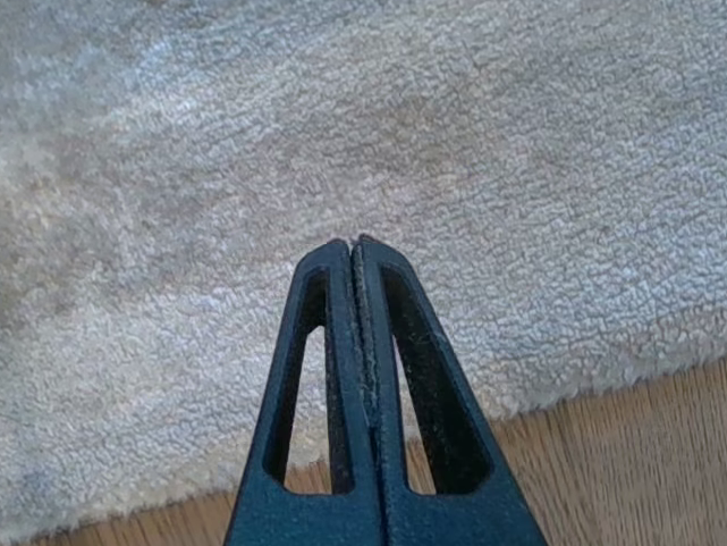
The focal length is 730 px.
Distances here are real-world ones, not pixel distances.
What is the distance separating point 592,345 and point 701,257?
0.206 feet

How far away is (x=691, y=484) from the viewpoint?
36.5 cm

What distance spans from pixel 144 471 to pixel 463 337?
0.170 metres

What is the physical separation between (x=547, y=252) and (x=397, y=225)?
0.230 ft

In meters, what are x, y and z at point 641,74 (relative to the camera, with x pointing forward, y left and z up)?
(0.343, -0.123, 0.088)

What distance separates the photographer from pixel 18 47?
0.333 metres

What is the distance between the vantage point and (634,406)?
0.361m

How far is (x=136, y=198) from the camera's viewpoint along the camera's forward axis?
1.120 feet

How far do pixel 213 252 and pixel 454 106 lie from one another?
0.130 metres

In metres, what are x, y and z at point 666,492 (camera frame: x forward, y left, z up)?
(0.365, -0.145, -0.106)

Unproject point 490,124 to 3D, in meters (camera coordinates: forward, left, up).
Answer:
(0.343, -0.056, 0.067)

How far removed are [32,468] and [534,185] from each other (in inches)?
11.04

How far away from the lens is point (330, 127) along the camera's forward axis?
1.118ft

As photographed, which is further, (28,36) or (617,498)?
(617,498)

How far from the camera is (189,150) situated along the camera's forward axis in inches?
13.38

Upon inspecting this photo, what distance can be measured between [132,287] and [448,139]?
6.49 inches

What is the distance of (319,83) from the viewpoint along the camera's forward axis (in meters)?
0.339

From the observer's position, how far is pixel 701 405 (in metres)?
0.362

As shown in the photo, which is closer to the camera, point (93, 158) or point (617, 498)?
point (93, 158)

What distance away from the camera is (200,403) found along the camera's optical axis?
350 mm

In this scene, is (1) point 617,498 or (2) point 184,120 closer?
(2) point 184,120
